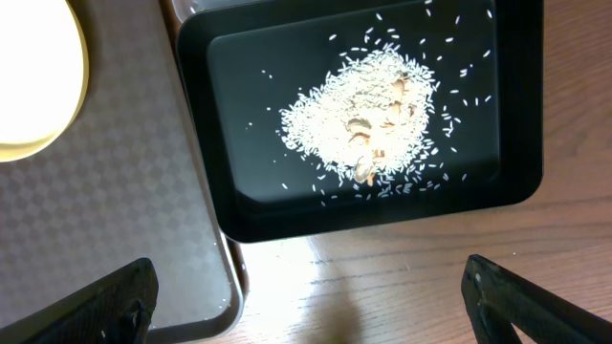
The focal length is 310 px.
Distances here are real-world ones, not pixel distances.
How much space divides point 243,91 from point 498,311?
0.821ft

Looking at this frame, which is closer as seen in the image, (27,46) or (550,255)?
(27,46)

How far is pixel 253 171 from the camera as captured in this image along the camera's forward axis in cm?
29.4

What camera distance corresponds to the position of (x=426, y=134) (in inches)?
11.15

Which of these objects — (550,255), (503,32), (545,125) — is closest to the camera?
(503,32)

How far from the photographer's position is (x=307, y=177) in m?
0.29

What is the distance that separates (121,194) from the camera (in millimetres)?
301

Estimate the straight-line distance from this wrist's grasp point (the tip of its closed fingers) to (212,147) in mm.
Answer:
206

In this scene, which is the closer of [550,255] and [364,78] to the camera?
[364,78]

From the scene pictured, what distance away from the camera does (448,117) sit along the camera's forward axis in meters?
0.28

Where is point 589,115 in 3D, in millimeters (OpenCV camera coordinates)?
(262, -51, 282)

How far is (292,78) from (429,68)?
4.77 inches

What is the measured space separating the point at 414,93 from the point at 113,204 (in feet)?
1.00

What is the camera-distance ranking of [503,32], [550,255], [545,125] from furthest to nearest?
[550,255], [545,125], [503,32]

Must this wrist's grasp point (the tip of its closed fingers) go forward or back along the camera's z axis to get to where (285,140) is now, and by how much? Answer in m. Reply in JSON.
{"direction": "forward", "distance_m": 0.192}

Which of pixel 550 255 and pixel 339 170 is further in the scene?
pixel 550 255

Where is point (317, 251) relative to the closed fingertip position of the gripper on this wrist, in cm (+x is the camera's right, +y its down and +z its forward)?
(1.5, 4.8, 22.0)

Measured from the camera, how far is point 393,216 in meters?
0.28

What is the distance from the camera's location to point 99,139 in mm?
289

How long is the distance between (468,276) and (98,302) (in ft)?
0.32

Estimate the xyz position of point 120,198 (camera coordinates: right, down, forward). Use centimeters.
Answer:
(-17.9, 2.7, 30.2)

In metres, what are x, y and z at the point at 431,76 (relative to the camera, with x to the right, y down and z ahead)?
(0.113, -0.083, 0.272)

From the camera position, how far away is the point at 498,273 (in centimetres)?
7.7

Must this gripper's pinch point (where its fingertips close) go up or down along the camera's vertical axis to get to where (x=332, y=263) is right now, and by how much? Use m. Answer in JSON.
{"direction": "down", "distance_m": 0.060}

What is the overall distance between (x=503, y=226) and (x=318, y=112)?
8.54 inches

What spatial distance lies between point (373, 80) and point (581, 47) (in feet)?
0.60

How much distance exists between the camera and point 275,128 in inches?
11.22
